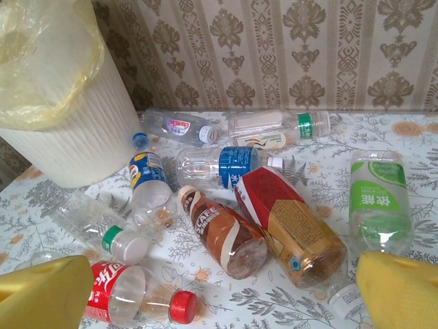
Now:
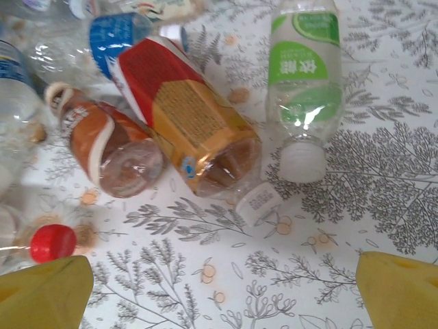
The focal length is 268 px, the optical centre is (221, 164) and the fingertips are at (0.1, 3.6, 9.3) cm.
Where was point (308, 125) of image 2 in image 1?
[384, 243]
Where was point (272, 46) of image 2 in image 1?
[352, 181]
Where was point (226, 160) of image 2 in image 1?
[324, 262]
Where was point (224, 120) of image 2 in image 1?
[323, 232]
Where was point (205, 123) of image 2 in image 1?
[309, 233]
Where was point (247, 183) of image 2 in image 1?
[338, 282]
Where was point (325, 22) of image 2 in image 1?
[394, 169]
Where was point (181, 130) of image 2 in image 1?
[291, 235]
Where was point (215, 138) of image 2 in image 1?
[317, 244]
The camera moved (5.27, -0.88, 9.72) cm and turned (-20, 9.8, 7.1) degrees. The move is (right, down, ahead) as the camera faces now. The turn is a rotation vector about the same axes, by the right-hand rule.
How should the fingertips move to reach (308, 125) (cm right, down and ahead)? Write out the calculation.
Match in image 1: (384, 243)
Lens distortion: small, but the shift is too small to rely on once the turn is undone
Estimated depth ≈ 19.3 cm
Right of the camera = (x - centre x) * depth / focal length = (308 - 221) * 19.3 / 268 = 6.3 cm
Down from the camera = (y - centre y) * depth / focal length = (125 - 164) * 19.3 / 268 = -2.8 cm
From the fingertips = (right, down, depth) - fingertips = (6.3, -2.8, 19.3) - (0.1, 3.6, 9.3) = (6.2, -6.4, 10.0) cm
Is that point where the fingertips would close? no
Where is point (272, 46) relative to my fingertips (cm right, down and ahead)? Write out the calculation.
Match in image 1: (352, 181)
Lens distortion: small
Without the rotation = (352, 181) rotated by (20, -9.8, -7.1) degrees = (299, 74)
Disparity in y = 74 - 46 = 28 px
Pixels from centre = 74 - 164 = -90 px
Depth = (focal length * move down - pixels from centre * move ahead) / disparity = (268 * (-0.88) - (-90) * 9.72) / 28 = (-235.84 - (-874.8)) / 28 = 638.96 / 28 = 22.8 cm
Right of the camera = (x - centre x) * depth / focal length = (272 - 221) * 22.8 / 268 = 4.3 cm
Down from the camera = (y - centre y) * depth / focal length = (46 - 164) * 22.8 / 268 = -10.0 cm
From the fingertips = (right, down, depth) - fingertips = (4.3, -10.0, 22.8) - (0.1, 3.6, 9.3) = (4.2, -13.6, 13.5) cm
Is that point where the fingertips would close? no
